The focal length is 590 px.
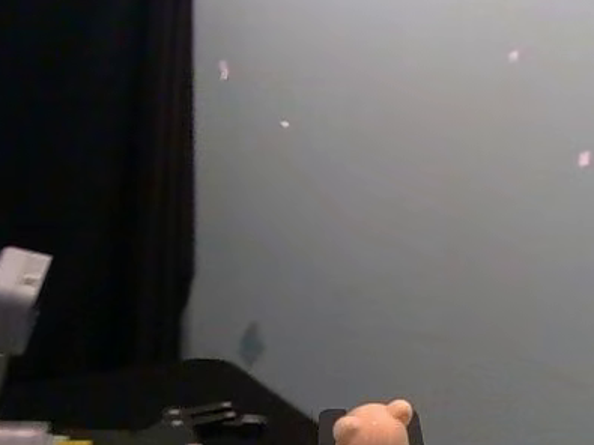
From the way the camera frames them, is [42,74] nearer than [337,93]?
No

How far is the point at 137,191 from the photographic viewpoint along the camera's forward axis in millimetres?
1034

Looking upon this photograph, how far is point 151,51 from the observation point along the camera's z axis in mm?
1015

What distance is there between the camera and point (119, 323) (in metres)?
1.066

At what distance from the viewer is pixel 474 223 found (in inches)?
21.50

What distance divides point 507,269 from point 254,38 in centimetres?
52.2

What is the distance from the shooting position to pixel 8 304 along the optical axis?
0.965ft

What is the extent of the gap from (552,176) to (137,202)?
0.736 meters

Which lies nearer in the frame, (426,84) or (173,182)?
(426,84)

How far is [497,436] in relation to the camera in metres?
0.528

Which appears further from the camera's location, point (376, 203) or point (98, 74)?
point (98, 74)

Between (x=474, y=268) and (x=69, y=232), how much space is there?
0.711 m

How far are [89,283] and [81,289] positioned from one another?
1.5 centimetres

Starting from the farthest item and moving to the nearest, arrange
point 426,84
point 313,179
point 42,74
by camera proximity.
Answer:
1. point 42,74
2. point 313,179
3. point 426,84

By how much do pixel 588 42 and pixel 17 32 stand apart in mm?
830

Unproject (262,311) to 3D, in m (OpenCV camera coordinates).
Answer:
(-0.049, 0.129, 0.859)

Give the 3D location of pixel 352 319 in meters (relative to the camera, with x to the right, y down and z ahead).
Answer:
(0.066, 0.115, 0.695)

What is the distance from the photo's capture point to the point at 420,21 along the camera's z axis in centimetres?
59.8

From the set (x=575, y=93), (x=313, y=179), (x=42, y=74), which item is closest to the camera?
(x=575, y=93)

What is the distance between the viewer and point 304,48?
0.761 meters

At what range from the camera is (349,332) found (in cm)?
69.8

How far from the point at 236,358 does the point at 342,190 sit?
0.365 metres

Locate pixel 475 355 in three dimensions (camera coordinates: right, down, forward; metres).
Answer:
(0.170, 0.126, 0.547)
